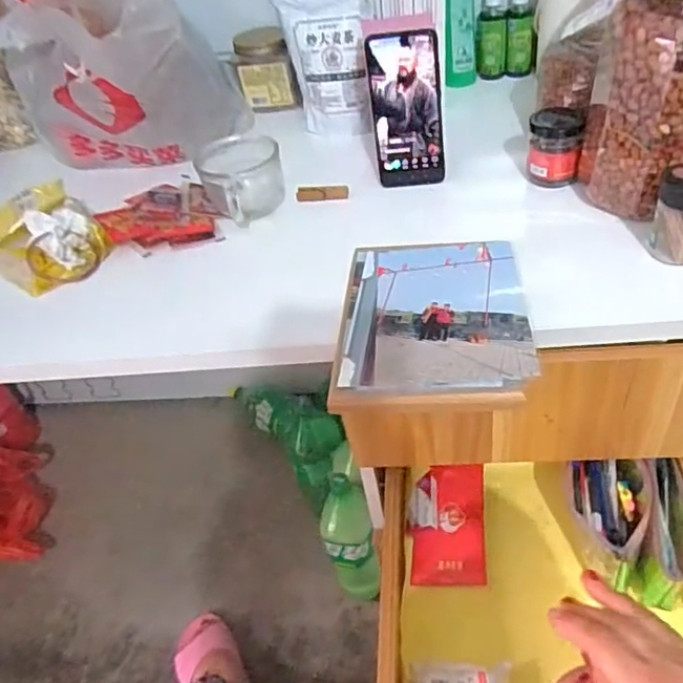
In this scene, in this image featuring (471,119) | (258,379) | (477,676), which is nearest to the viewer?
(477,676)

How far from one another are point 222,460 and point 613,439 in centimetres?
99.1

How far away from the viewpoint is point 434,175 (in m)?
0.70

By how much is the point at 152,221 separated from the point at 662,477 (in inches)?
25.54

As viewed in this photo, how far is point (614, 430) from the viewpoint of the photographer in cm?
57.5

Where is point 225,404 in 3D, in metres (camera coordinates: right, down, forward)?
(-0.273, 0.150, 1.472)

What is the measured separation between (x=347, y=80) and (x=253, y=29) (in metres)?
0.21

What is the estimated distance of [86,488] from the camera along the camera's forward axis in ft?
4.48

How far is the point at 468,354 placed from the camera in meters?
0.47

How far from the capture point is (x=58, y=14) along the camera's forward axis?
0.68 meters

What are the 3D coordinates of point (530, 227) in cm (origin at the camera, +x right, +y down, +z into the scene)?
(21.2, -12.8, 65.3)

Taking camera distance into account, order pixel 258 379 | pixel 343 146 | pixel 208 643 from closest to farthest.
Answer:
1. pixel 343 146
2. pixel 208 643
3. pixel 258 379

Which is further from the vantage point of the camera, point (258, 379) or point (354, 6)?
point (258, 379)

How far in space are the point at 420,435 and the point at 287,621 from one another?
2.199 feet

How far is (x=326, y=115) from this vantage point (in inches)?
32.49

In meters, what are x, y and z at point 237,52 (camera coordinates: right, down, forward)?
(-0.151, -0.429, 0.912)

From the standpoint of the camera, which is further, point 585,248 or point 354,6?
point 354,6

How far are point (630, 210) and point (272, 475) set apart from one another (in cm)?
95.7

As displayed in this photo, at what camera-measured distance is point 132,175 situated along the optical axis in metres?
0.82

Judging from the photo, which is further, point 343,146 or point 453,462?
point 343,146

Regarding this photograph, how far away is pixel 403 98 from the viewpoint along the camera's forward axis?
662 mm

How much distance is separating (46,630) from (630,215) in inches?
46.89

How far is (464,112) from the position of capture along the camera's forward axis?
0.92m
